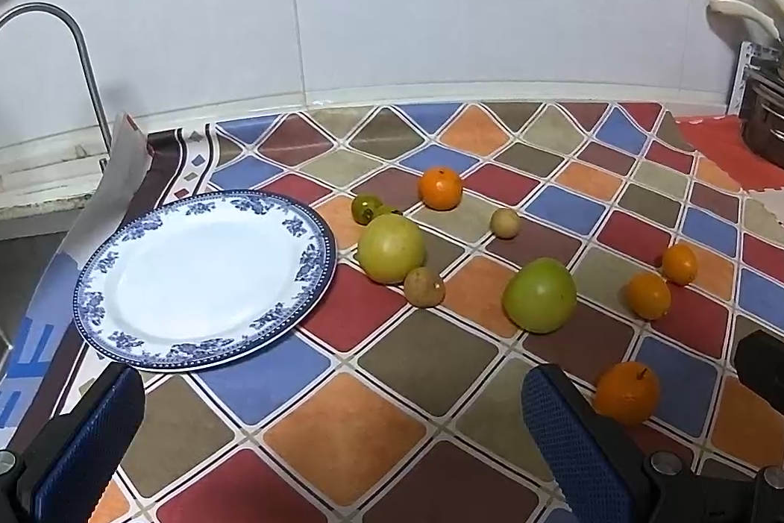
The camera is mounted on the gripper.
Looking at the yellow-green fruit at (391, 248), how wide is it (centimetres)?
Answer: 4.9 cm.
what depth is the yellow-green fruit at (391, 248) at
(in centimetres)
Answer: 32.1 cm.
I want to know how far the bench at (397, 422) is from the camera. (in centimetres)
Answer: 24.6 cm.
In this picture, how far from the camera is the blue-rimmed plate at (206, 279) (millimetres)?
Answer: 359 mm.
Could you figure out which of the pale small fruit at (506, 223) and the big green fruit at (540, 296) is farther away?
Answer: The pale small fruit.
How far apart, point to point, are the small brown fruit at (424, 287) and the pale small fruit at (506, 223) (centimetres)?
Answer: 11.1 cm.
